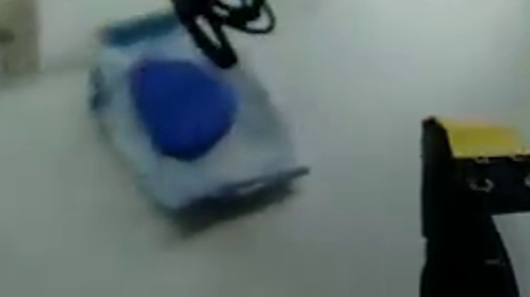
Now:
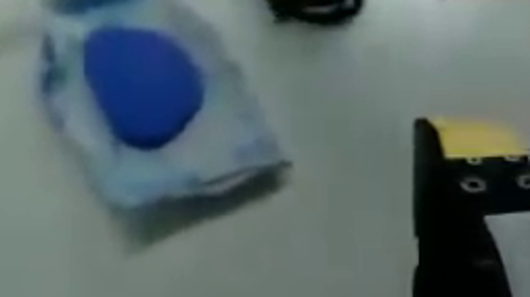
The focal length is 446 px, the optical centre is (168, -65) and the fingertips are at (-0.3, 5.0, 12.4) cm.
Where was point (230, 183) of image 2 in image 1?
[255, 187]
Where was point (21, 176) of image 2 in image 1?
[74, 184]
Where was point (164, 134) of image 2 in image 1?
[200, 147]
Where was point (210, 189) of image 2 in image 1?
[238, 192]
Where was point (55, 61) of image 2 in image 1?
[102, 87]
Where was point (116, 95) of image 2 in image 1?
[159, 115]
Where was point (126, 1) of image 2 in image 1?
[167, 34]
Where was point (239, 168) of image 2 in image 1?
[264, 174]
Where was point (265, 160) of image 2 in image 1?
[285, 166]
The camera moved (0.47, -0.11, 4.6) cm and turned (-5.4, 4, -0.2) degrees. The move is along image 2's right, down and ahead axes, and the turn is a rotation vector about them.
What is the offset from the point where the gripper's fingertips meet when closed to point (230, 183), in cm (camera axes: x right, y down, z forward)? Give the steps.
Match in image 1: (255, 187)
Lens distortion: too large to triangulate
Depth by eye ≈ 21.2 cm
Right of the camera ≈ 3.3 cm
Down from the camera ≈ 13.4 cm
Offset = (right, down, depth) − fingertips = (3.3, 13.4, 21.2) − (-0.3, 5.0, 12.4) = (3.6, 8.4, 8.8) cm
Would closing now pinch that exact spot? no
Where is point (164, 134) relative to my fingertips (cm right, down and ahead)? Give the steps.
Match in image 1: (200, 147)
Lens distortion: too large to triangulate
Depth by eye ≈ 25.0 cm
Right of the camera ≈ -0.2 cm
Down from the camera ≈ 12.0 cm
Offset = (right, down, depth) − fingertips = (-0.2, 12.0, 25.0) − (-0.3, 5.0, 12.4) = (0.1, 7.0, 12.6) cm
Would closing now pinch that exact spot? no
